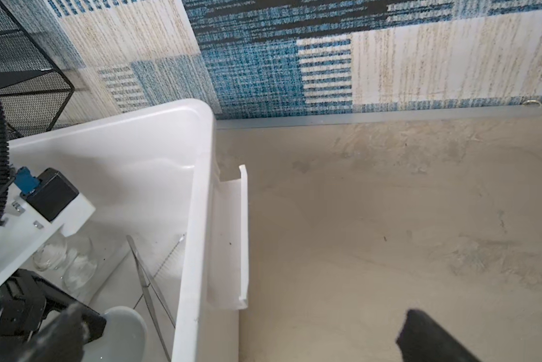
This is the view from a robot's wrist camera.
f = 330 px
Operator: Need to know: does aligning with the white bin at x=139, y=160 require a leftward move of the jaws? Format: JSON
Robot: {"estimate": true}
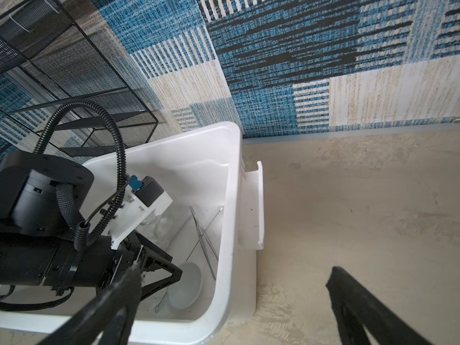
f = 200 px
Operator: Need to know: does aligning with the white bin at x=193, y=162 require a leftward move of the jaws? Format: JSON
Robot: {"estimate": true}
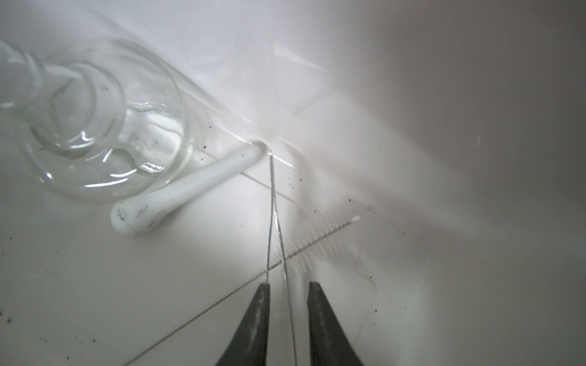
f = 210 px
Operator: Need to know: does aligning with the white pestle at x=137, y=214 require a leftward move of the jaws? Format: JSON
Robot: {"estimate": true}
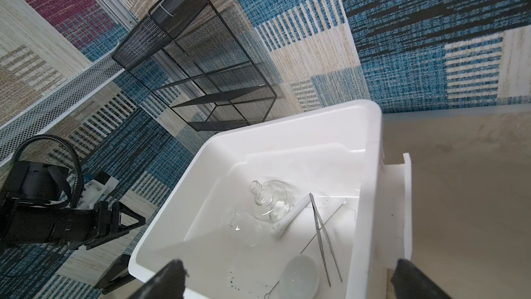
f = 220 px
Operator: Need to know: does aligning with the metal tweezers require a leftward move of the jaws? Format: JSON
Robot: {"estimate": false}
